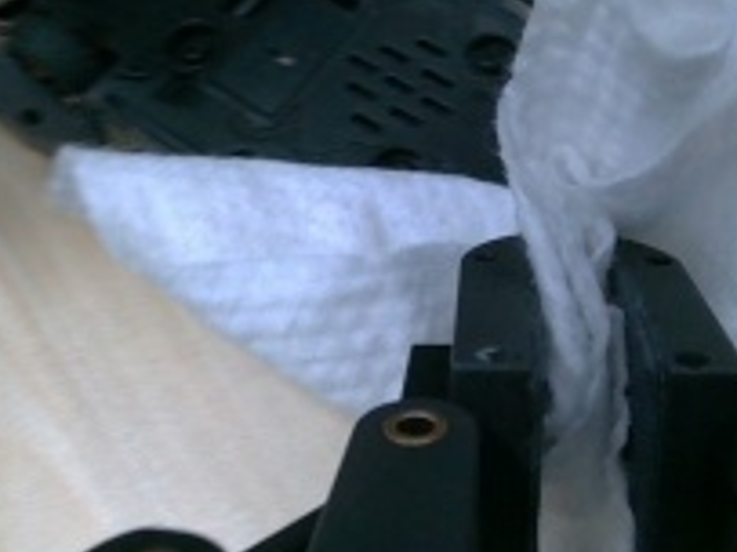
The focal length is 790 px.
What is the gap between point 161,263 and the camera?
137 mm

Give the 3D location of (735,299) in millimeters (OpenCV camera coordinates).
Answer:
(49, 3, 99)

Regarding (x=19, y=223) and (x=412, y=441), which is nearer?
(x=412, y=441)

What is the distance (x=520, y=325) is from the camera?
0.255 feet

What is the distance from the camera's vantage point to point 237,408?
0.146 metres

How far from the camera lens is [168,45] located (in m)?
0.147

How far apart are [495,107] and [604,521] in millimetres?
66

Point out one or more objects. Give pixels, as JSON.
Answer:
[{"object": "crumpled white wipe", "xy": [644, 81]}]

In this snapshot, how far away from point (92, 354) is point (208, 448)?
3.2 centimetres

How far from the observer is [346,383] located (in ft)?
0.365

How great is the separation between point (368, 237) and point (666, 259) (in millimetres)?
42

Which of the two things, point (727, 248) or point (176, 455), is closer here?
point (727, 248)

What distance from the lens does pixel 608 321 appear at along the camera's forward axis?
0.291ft

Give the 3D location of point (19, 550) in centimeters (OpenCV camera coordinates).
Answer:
(-5.6, 4.5, 14.1)

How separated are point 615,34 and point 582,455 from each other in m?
0.053

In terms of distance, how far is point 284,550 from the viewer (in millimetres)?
65

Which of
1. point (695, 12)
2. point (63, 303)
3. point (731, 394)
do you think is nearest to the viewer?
point (731, 394)

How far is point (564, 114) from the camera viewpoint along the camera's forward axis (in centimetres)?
9.8
